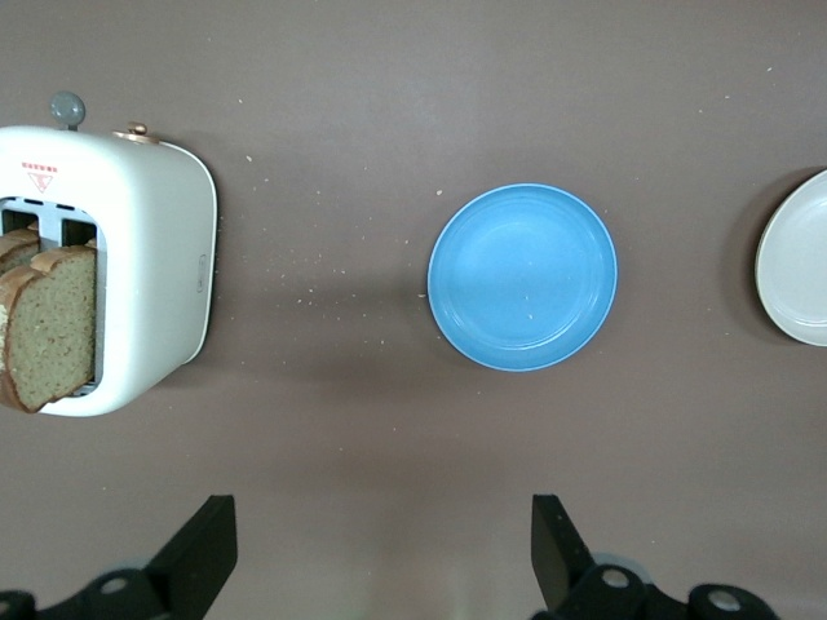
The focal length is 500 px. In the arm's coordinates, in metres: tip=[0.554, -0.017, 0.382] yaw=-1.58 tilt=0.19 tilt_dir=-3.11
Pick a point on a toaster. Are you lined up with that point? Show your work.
Toaster: pixel (127, 190)
Spot straight below the gripper: (404, 272)
Error right in the picture ≈ -0.199 m
Error up in the picture ≈ 0.097 m
Picture right, in the arm's axes = (cos(yaw), sin(yaw)) = (cos(-1.58), sin(-1.58)) = (-0.009, -1.000)
Picture up, in the arm's axes = (-sin(yaw), cos(yaw)) = (1.000, -0.009)
Move = error right * picture right + error up * picture up = -0.199 * (-0.009, -1.000) + 0.097 * (1.000, -0.009) = (0.099, 0.198) m
Goal = tip + move = (0.554, -0.017) + (0.099, 0.198) = (0.653, 0.181) m
Length of the move = sqrt(0.099^2 + 0.198^2) = 0.221 m
Lined up (within 0.02 m)? 0.221 >= 0.02, so no
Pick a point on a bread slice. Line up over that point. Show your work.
Bread slice: pixel (47, 296)
Spot straight below the gripper: (404, 272)
Error right in the picture ≈ -0.241 m
Error up in the picture ≈ 0.030 m, after correcting for the viewing angle (in raw pixels, the point is below the landing spot)
Picture right, in the arm's axes = (cos(yaw), sin(yaw)) = (cos(-1.58), sin(-1.58)) = (-0.009, -1.000)
Picture up, in the arm's axes = (-sin(yaw), cos(yaw)) = (1.000, -0.009)
Move = error right * picture right + error up * picture up = -0.241 * (-0.009, -1.000) + 0.030 * (1.000, -0.009) = (0.032, 0.241) m
Goal = tip + move = (0.554, -0.017) + (0.032, 0.241) = (0.586, 0.224) m
Length of the move = sqrt(0.032^2 + 0.241^2) = 0.243 m
Lined up before moving (within 0.02 m)? 0.243 >= 0.02, so no
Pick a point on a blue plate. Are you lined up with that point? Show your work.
Blue plate: pixel (523, 264)
Spot straight below the gripper: (404, 272)
Error right in the picture ≈ 0.129 m
Error up in the picture ≈ 0.008 m
Picture right, in the arm's axes = (cos(yaw), sin(yaw)) = (cos(-1.58), sin(-1.58)) = (-0.009, -1.000)
Picture up, in the arm's axes = (-sin(yaw), cos(yaw)) = (1.000, -0.009)
Move = error right * picture right + error up * picture up = 0.129 * (-0.009, -1.000) + 0.008 * (1.000, -0.009) = (0.007, -0.129) m
Goal = tip + move = (0.554, -0.017) + (0.007, -0.129) = (0.561, -0.146) m
Length of the move = sqrt(0.007^2 + (-0.129)^2) = 0.129 m
Lined up (within 0.02 m)? 0.129 >= 0.02, so no
